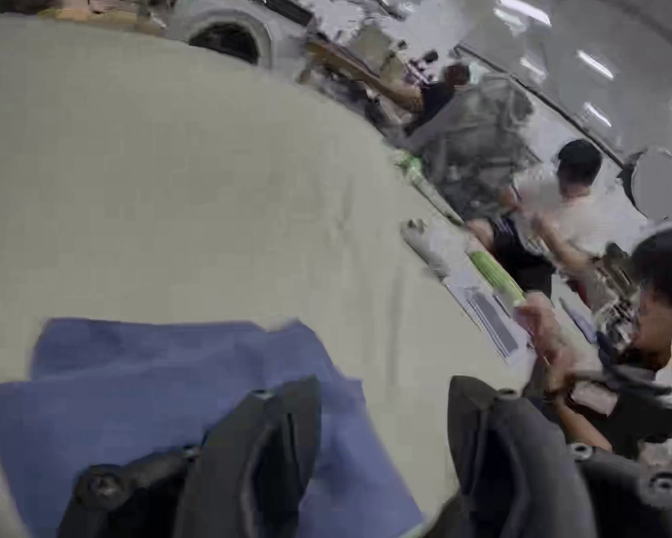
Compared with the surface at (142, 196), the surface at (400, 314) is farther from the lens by 0.13 meters.
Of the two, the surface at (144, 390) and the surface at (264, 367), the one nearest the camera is the surface at (144, 390).
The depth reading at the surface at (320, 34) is 1.11 meters.
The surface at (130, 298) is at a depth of 0.19 meters.
